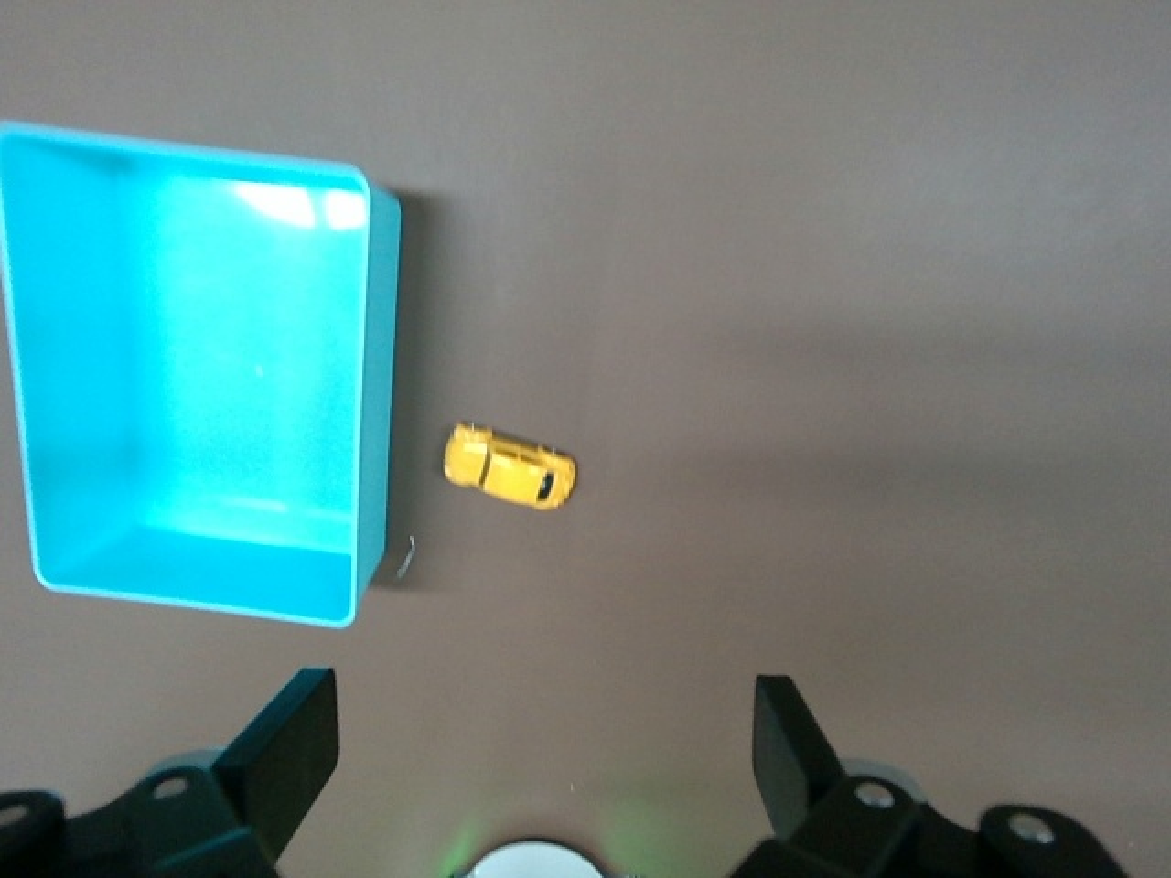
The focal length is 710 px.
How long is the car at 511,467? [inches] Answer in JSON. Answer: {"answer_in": 4.2}
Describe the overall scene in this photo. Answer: A bright blue, empty rectangular bin sits on a plain grayish-brown surface, with a small yellow toy car to its right. Two black gripper fingers reach in from the bottom corners, and part of a round white object shows at the bottom edge.
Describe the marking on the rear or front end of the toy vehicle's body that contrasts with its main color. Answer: There is a small dark window-like patch near its right end.
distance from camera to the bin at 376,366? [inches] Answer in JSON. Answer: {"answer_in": 20.0}
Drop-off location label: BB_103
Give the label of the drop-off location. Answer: The drop-off location label is BB_103.
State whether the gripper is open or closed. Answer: Open
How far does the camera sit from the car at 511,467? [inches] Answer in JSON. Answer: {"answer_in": 21.8}
